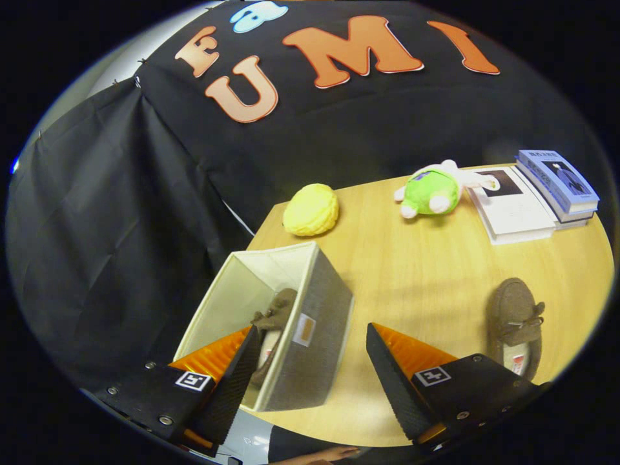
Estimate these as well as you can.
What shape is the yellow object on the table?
Round and puffy, like a cushion
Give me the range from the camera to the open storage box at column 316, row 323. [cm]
I'd say 23.6 cm.
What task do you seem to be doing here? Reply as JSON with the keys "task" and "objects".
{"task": "putting a pair of shoes into a storage box", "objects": ["brown shoes", "fabric storage box"]}
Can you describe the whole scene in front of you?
My two gripper fingers, with orange inner parts, reach over a light wooden table holding an open fabric box with a brown shoe inside and another brown shoe to the right. Farther back are a round yellow object, a green and white plush toy and some thick books. Behind the table hangs a black cloth decorated with large orange letters and a light blue shape.
